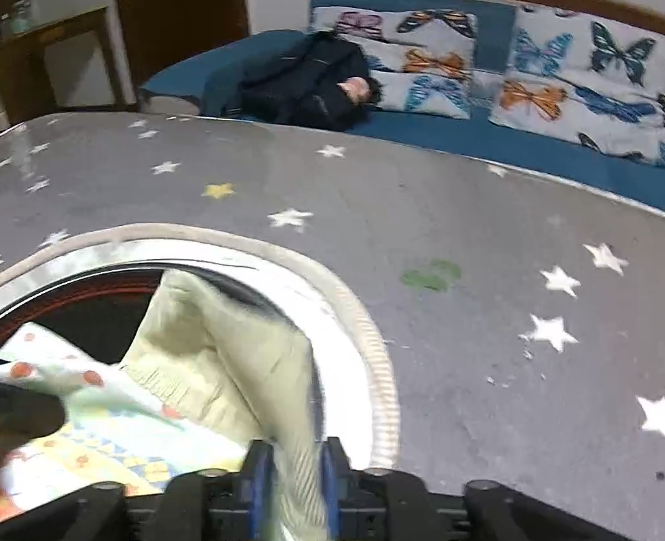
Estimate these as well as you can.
- Depth check: is the surface at (x=156, y=380) in front of the surface at (x=333, y=321) from the camera's point of view? Return a boolean.
= True
- At what distance from the camera does the surface at (x=103, y=327) appear? In cm, please. A rough figure will do. Leave out the unit.
= 24
- closer to camera: the surface at (x=385, y=5) or the surface at (x=450, y=215)?
= surface at (x=450, y=215)
- Checking: how far is the surface at (x=507, y=367) from my camera right now? In cm, please. A rough figure will do. Leave out the unit.
= 21
- From this vantage point, how far off is the surface at (x=530, y=184)? In cm, please. A rough figure will do. Leave out the unit.
= 36
- Measure the surface at (x=333, y=321) to the surface at (x=450, y=215), straight line. In cm, please. A rough figure will do. Leave out the unit.
= 13
